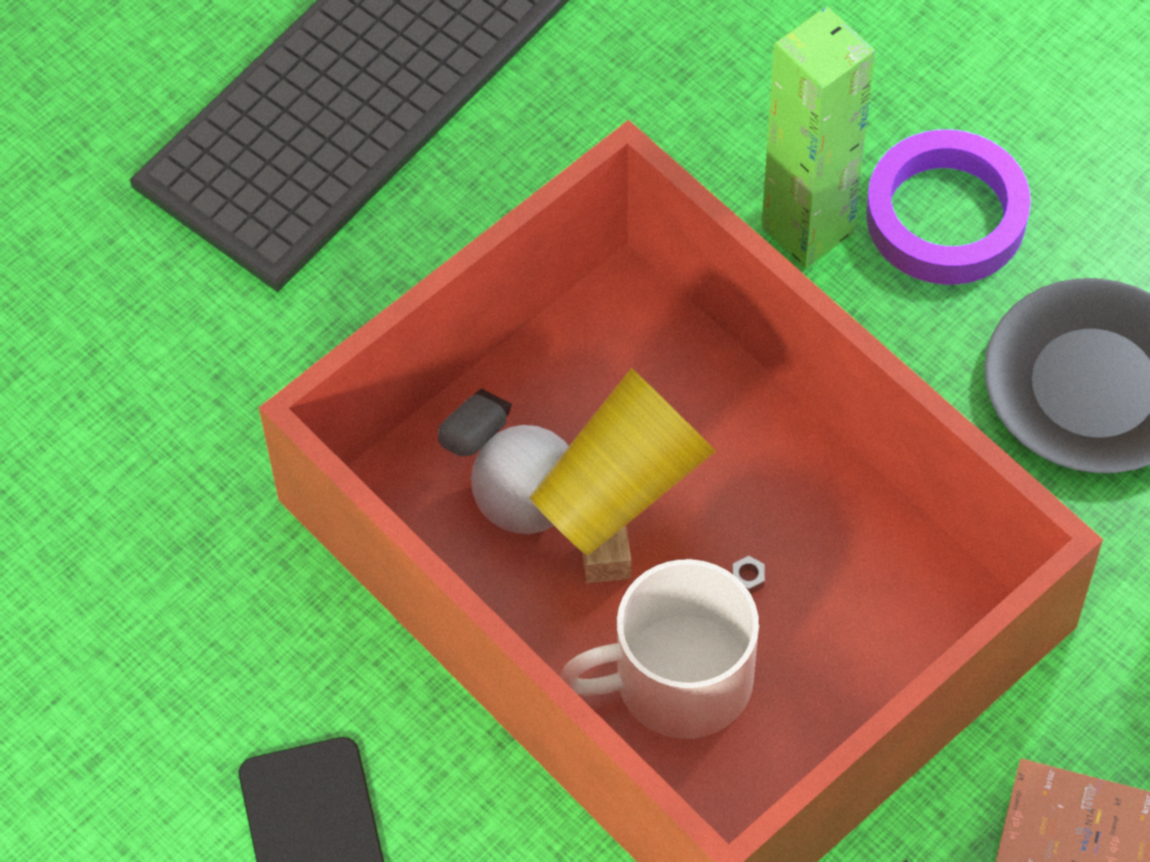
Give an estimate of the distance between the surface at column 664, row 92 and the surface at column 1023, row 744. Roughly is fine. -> 0.5 m
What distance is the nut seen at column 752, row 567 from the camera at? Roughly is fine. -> 1.9 m
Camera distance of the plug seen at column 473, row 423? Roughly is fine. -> 1.9 m
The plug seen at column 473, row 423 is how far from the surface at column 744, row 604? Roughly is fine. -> 0.2 m
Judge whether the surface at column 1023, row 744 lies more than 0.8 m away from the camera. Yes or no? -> yes
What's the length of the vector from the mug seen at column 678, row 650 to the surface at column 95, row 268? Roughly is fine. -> 0.5 m
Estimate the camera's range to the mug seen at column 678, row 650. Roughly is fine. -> 1.9 m
